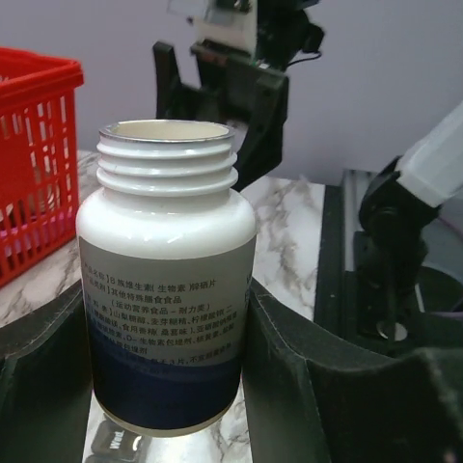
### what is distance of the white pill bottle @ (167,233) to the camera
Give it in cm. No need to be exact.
9

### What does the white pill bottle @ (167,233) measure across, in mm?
45

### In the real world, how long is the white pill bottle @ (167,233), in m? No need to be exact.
0.09

